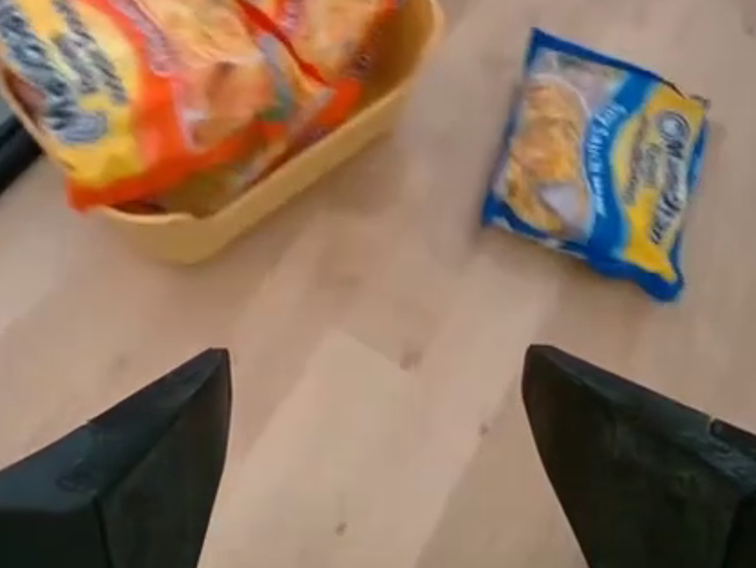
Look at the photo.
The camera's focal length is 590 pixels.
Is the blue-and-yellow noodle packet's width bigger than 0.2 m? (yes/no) no
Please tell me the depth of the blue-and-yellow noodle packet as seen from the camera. The camera is 0.314 m from the blue-and-yellow noodle packet.
